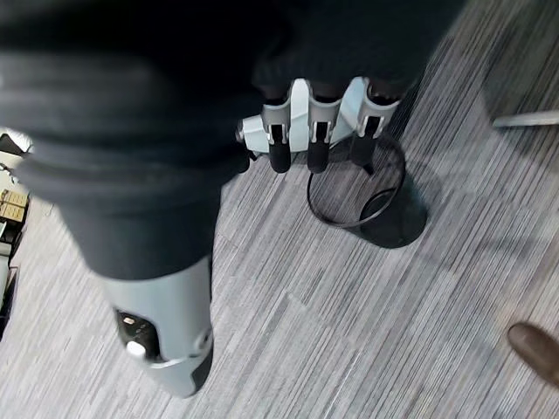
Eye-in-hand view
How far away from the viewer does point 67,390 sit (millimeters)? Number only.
1485
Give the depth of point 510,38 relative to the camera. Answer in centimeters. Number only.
63.2
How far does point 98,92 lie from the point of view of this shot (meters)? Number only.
0.039
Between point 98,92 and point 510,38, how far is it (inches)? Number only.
37.0
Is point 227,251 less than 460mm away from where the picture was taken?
no
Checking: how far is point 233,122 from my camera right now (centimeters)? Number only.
5.2
